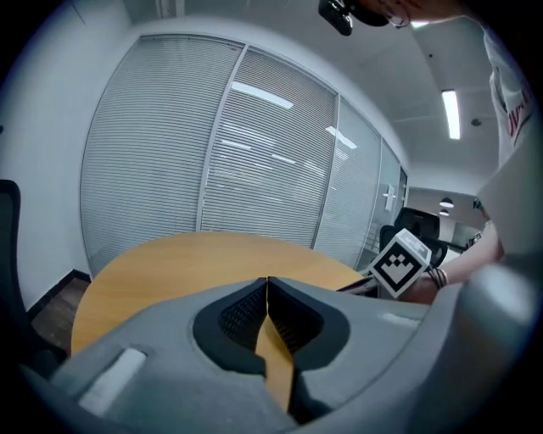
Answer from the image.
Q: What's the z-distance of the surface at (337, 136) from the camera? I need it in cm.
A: 116.5
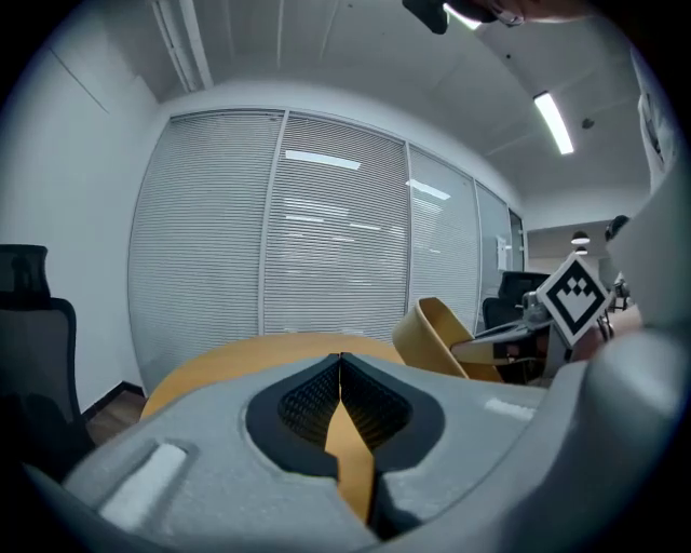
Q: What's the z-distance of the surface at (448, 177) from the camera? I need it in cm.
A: 146.5
